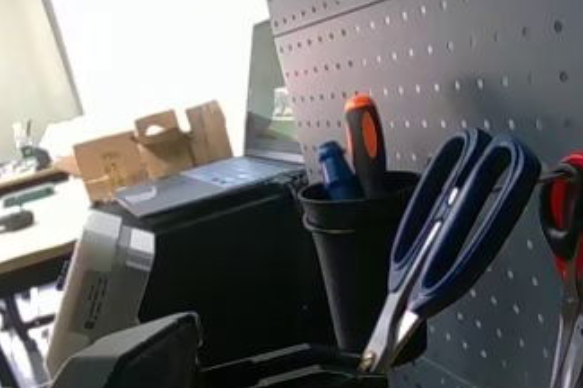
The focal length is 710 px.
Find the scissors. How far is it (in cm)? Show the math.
Location: (451, 236)
Endpoints: (375, 372), (504, 135)
Span in the image = sqrt((504 - 375)**2 + (372 - 135)**2) = 270 px
Physical span ~ 10.5 cm
Distance = focal length * physical span / span in the image = 710 * 10.5 / 270 = 27.6 cm
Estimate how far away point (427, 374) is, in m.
0.616
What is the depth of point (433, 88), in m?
0.459
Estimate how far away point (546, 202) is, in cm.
35.5
